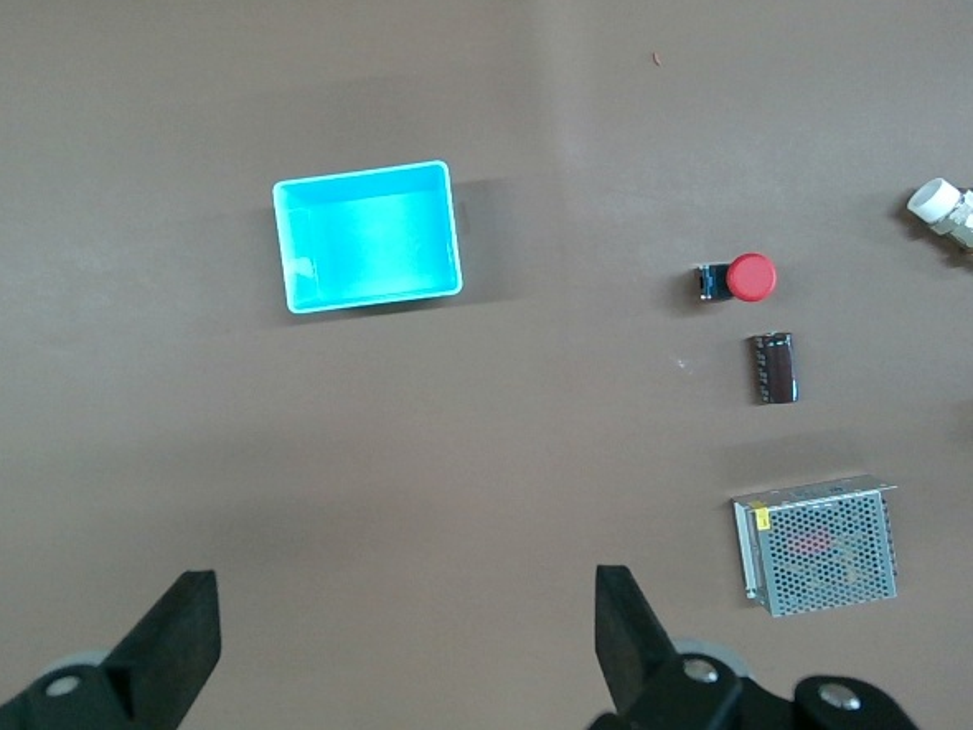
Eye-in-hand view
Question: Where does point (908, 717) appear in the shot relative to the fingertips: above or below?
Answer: below

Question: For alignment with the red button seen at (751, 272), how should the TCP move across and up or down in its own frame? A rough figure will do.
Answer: 25 cm to the right and 9 cm up

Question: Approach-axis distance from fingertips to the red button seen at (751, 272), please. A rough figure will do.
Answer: approximately 35 cm

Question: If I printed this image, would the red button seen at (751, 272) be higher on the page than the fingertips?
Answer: yes

